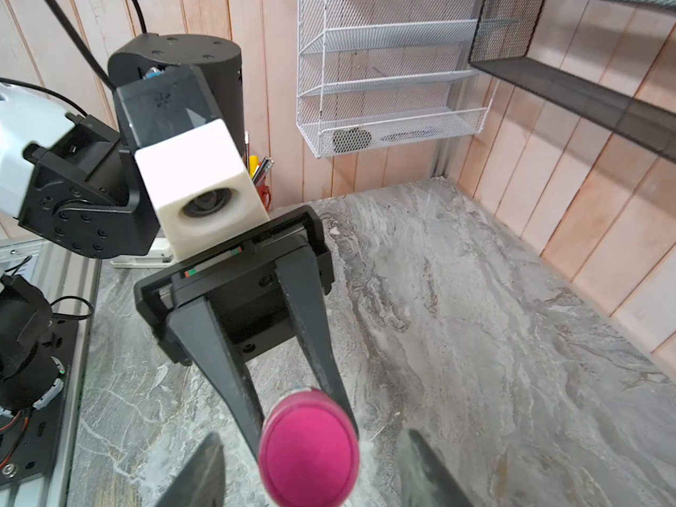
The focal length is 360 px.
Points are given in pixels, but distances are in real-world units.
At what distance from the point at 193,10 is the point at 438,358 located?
59.3cm

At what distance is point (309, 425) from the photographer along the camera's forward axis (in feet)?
0.371

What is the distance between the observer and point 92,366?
0.435 metres

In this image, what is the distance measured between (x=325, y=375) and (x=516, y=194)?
65.8 cm

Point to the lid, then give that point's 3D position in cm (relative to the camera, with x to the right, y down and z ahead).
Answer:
[308,464], at (-1.0, 6.1, 11.0)

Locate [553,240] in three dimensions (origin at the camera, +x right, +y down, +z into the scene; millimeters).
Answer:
(373, -22, 643)

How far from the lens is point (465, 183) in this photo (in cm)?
81.0

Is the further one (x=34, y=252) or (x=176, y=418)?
(x=34, y=252)

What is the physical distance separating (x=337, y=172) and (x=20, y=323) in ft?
1.968

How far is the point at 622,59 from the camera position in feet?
1.652

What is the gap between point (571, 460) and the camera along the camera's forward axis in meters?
0.403

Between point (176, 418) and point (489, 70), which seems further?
point (489, 70)

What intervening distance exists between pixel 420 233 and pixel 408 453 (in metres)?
0.609

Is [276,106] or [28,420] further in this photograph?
[276,106]

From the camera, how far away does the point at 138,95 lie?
4.64 inches

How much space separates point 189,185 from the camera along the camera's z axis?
110mm

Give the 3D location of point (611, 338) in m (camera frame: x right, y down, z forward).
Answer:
(0.381, 0.111, 0.526)

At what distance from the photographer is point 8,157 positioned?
0.196 meters
